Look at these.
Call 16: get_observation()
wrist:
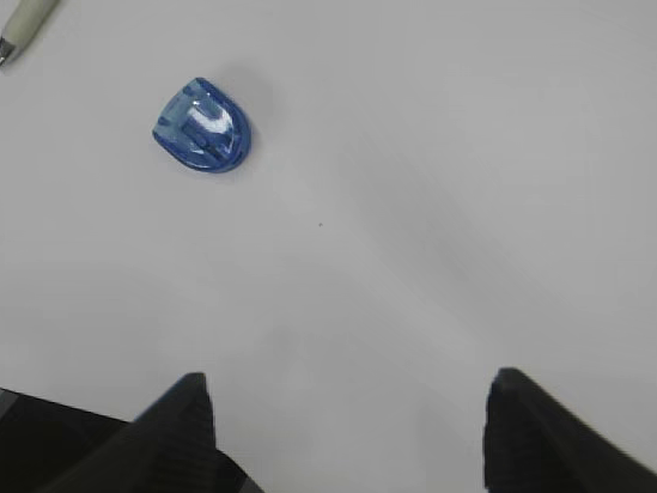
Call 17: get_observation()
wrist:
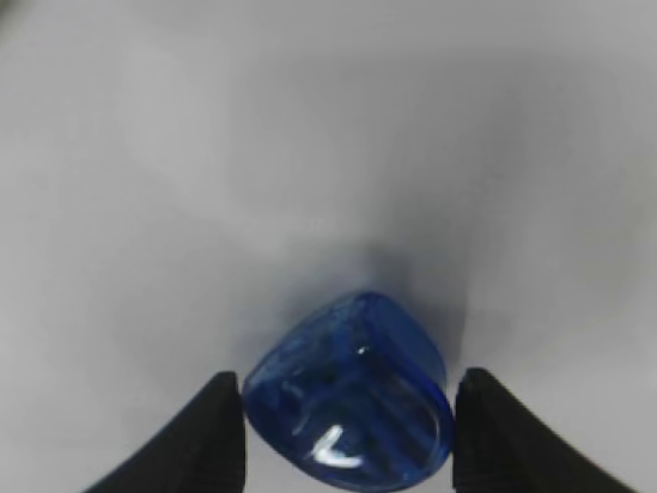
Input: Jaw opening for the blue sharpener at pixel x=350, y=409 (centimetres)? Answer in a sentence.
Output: The real-world width of the blue sharpener at pixel x=350, y=409 is close to 4.2 centimeters.
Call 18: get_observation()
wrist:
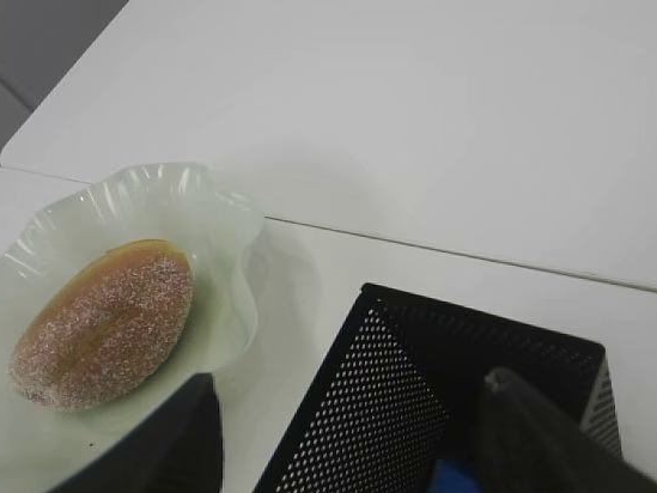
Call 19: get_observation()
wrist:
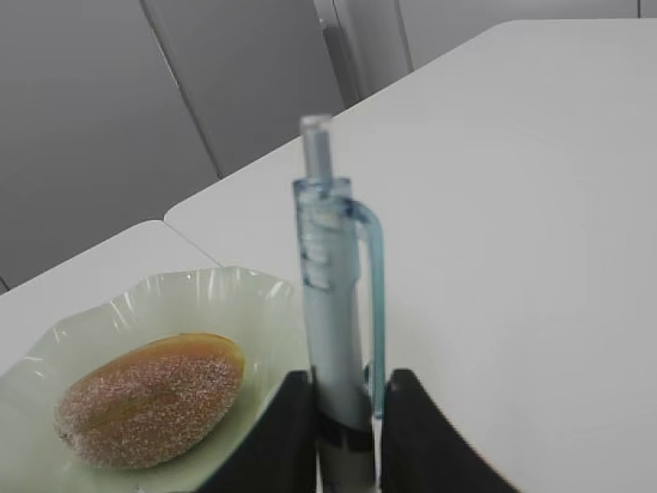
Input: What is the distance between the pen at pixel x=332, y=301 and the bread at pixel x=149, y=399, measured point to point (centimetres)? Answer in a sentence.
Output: The vector from the pen at pixel x=332, y=301 to the bread at pixel x=149, y=399 has a length of 25.4 centimeters.
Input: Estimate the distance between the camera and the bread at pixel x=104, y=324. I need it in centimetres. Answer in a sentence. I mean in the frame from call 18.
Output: By my estimate, the bread at pixel x=104, y=324 is 30.2 centimeters from the camera.
